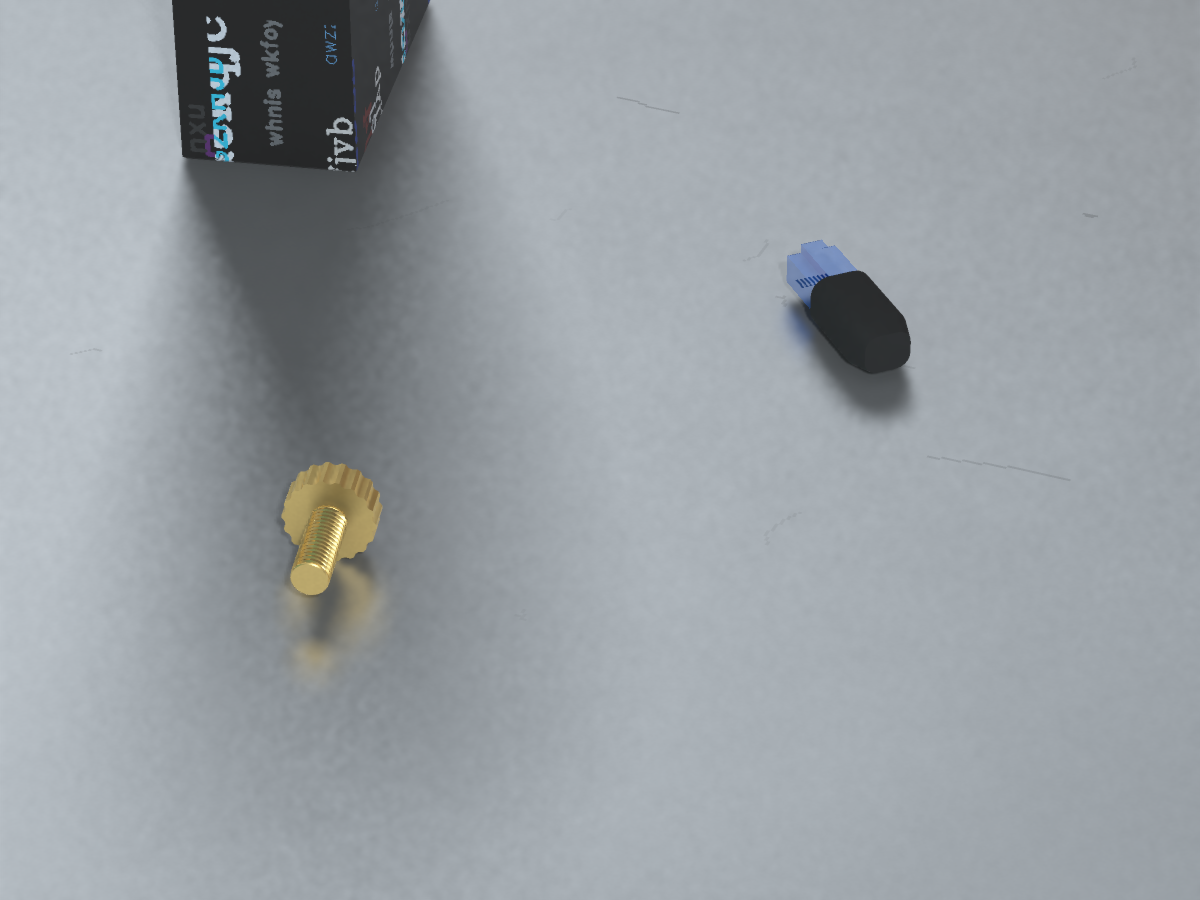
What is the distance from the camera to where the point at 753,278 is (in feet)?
3.24

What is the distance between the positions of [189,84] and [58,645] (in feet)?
0.63

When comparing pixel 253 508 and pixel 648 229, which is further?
pixel 648 229

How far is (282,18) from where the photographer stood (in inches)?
39.70

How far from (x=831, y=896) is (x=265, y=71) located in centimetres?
29.1

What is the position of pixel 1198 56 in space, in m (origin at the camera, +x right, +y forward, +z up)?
(0.144, 1.072, 0.094)

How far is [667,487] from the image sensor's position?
0.92 m

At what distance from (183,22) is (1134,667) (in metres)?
0.28

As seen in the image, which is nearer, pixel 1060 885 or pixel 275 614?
pixel 1060 885

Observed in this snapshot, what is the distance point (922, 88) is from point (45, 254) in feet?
0.70

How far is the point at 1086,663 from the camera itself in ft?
2.85

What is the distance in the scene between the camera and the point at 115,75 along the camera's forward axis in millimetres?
1067

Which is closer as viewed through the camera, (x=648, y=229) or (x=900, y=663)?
(x=900, y=663)

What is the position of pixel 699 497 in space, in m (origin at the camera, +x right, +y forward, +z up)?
(0.020, 0.917, -0.010)

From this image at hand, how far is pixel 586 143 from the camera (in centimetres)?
103.9

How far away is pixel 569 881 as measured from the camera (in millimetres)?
814

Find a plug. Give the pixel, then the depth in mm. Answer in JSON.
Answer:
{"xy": [849, 308], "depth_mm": 955}

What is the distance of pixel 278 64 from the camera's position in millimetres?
1015
